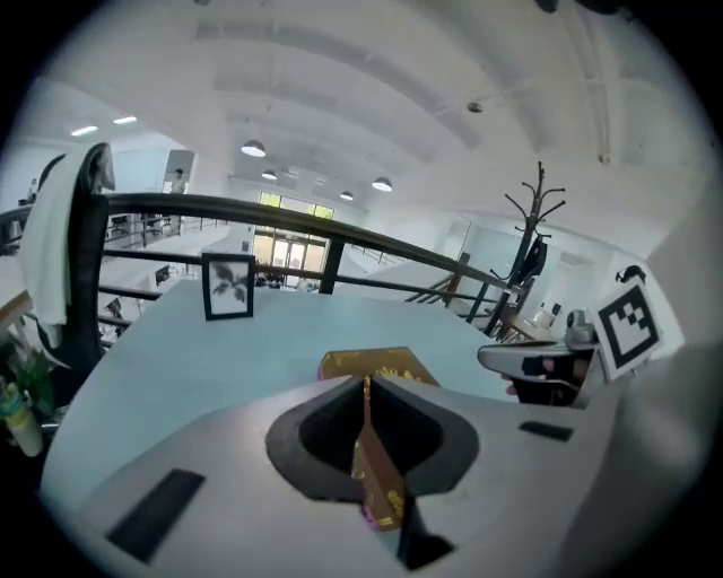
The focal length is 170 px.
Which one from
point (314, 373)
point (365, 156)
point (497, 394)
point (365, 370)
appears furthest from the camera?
point (365, 156)

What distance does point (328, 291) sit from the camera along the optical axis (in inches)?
29.57

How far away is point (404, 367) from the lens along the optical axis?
10.22 inches

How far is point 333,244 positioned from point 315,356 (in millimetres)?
481

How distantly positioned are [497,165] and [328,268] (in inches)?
168.39

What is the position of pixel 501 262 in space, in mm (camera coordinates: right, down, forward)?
(3544, -722, 3686)

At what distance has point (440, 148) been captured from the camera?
3.12 m

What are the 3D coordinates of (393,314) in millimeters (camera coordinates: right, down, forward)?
(115, 95, 652)

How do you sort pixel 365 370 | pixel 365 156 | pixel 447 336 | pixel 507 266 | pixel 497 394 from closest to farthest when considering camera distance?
pixel 365 370, pixel 497 394, pixel 447 336, pixel 507 266, pixel 365 156

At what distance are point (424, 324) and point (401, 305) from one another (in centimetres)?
16.1

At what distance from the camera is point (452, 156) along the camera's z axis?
10.675 ft

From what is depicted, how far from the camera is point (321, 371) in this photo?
22.5 centimetres

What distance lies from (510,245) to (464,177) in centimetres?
205.6

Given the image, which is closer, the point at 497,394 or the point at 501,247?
the point at 497,394

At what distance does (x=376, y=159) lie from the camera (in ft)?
14.01

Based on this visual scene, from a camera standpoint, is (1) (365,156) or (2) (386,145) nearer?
(2) (386,145)

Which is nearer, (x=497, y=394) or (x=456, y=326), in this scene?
(x=497, y=394)

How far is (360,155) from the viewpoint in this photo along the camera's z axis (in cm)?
418.4

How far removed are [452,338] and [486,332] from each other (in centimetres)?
52.7

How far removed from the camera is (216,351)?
24.5 centimetres

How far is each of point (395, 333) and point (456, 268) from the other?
0.78m

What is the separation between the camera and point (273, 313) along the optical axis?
1.386ft

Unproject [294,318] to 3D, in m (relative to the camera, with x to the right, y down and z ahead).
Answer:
(-0.187, 0.077, 0.432)
